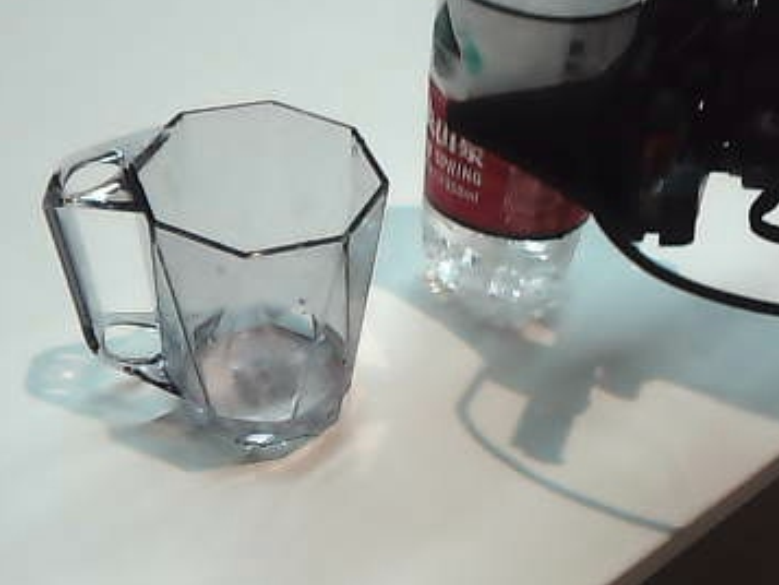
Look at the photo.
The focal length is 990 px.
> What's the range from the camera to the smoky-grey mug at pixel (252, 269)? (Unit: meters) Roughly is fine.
0.29
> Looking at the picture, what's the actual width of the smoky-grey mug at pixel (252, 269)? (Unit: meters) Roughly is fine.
0.11
